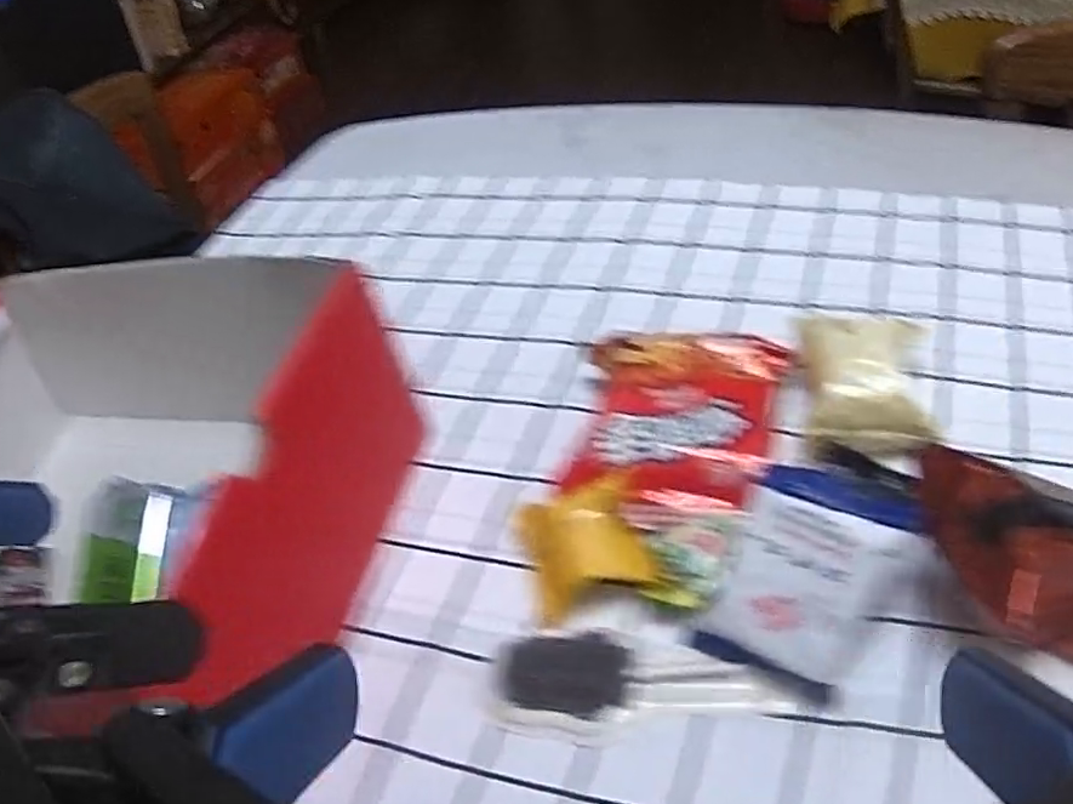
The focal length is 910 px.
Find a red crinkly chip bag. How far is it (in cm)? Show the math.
Position in the image: (683, 420)
Opposite edges: (601, 399), (770, 441)
Apparent size = sqrt((770 - 601)**2 + (441 - 399)**2) = 174 px
Actual size ~ 7.7 cm
Depth = focal length * actual size / apparent size = 910 * 7.7 / 174 = 40.3 cm
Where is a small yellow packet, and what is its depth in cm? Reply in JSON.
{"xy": [575, 540], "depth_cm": 36.7}
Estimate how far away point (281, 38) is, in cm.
234.2
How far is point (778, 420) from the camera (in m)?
0.426
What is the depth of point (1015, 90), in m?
0.714
